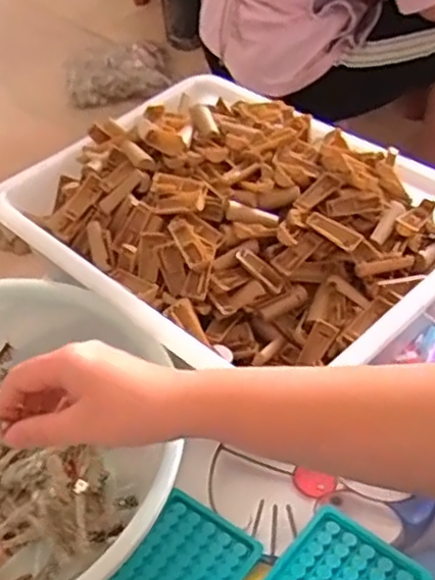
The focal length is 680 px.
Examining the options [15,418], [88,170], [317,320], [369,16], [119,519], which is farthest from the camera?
[369,16]

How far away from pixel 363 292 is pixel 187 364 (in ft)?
0.609

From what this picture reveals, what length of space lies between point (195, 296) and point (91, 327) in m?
0.118

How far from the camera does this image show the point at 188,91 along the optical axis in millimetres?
833

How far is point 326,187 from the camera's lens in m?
0.664

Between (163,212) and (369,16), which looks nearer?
(163,212)

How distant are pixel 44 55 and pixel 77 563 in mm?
1886

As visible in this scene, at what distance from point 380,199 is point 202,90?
0.969ft

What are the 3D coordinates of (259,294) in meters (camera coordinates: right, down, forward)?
(0.038, 0.005, 0.610)

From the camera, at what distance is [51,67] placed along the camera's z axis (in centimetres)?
210.7

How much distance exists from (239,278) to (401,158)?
0.709ft

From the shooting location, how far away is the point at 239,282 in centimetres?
61.1

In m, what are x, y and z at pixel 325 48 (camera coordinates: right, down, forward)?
(0.201, -0.446, 1.332)

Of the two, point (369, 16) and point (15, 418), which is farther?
point (369, 16)

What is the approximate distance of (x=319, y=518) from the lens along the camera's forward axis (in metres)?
0.518

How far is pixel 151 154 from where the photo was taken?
26.44 inches

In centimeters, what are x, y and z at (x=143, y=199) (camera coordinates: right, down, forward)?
(-7.0, -8.4, 64.8)

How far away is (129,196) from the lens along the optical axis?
651 millimetres

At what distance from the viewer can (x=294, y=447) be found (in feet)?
1.346

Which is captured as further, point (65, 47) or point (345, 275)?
point (65, 47)

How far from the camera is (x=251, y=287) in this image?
0.611 metres

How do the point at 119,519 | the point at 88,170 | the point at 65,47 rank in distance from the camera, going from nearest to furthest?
the point at 119,519
the point at 88,170
the point at 65,47

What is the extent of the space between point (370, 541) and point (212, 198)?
331 millimetres
